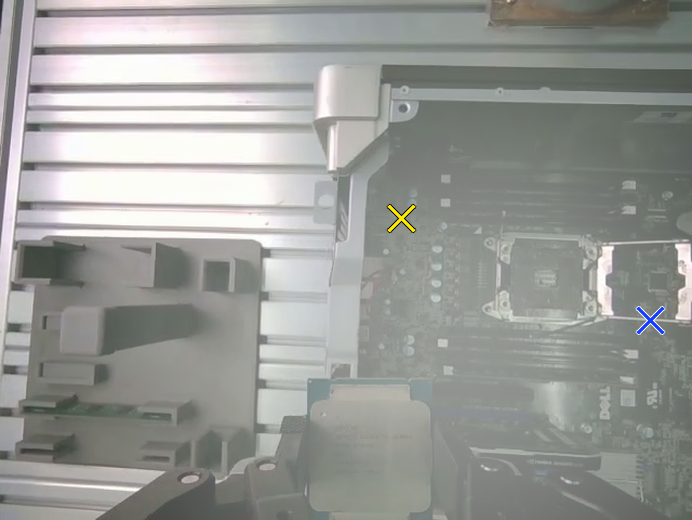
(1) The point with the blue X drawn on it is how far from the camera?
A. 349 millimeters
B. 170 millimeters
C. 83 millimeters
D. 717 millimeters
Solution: A
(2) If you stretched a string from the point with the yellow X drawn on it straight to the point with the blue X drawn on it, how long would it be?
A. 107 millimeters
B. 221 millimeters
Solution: B
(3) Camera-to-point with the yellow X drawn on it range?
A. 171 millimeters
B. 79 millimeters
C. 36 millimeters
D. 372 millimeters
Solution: D
